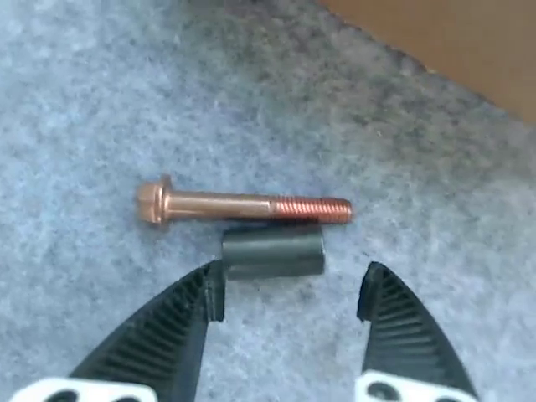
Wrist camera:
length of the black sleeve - 1.4in
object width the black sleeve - 0.7in
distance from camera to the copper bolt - 5.3in
